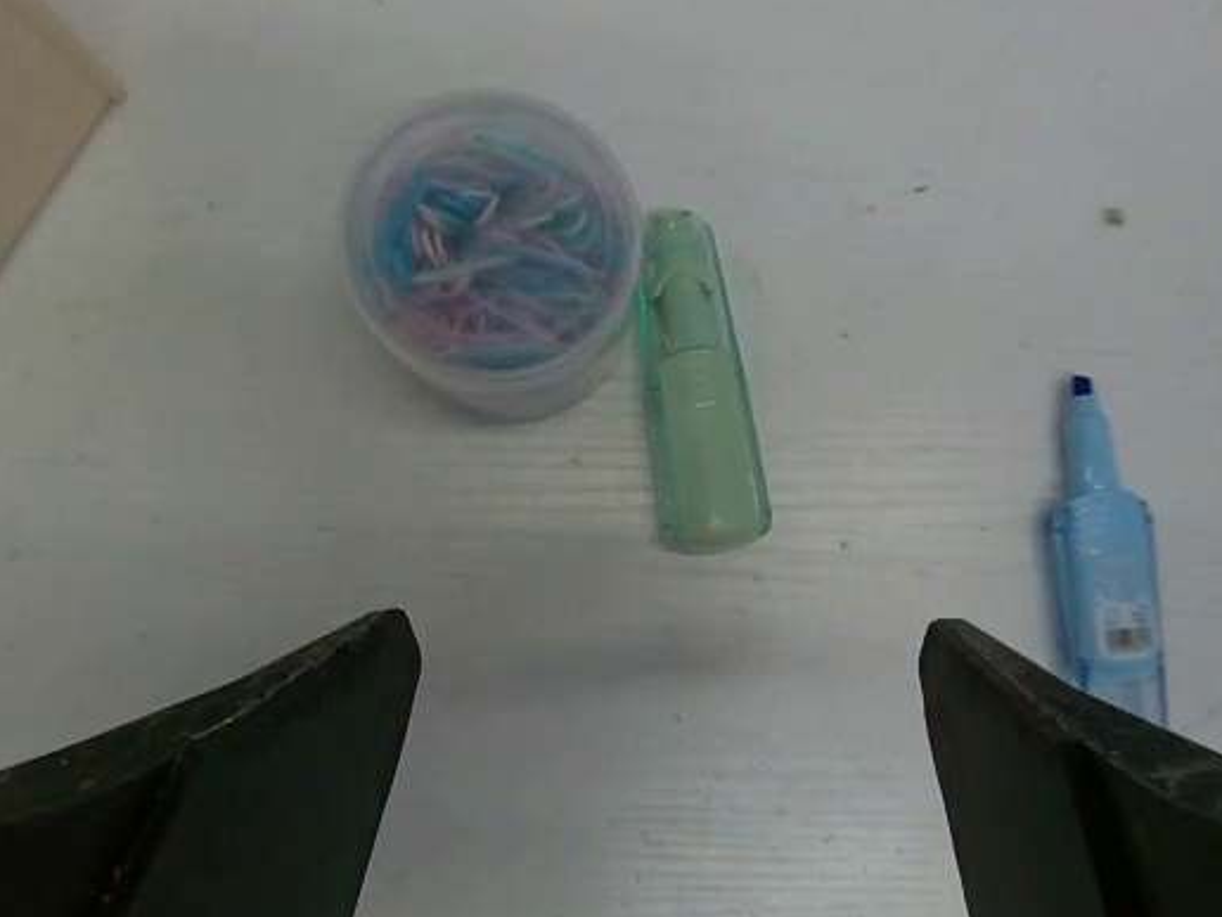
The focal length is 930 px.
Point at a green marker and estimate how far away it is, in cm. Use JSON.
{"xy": [706, 463], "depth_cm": 22.7}
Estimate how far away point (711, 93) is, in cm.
24.2
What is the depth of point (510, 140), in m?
0.185
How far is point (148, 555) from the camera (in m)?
0.222
